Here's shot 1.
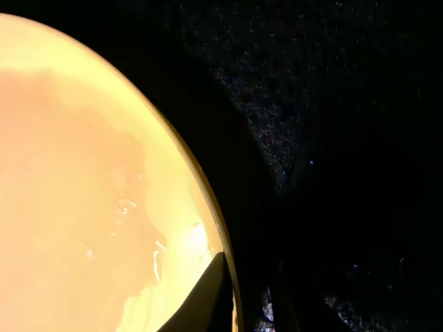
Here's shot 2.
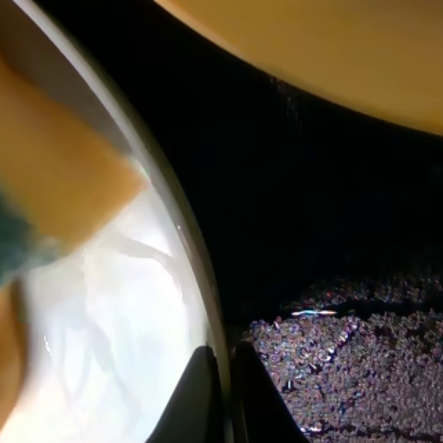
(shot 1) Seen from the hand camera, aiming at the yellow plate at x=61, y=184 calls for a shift up.
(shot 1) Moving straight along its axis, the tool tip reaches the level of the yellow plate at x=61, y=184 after 3.5cm.
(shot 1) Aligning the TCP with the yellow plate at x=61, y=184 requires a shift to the left.
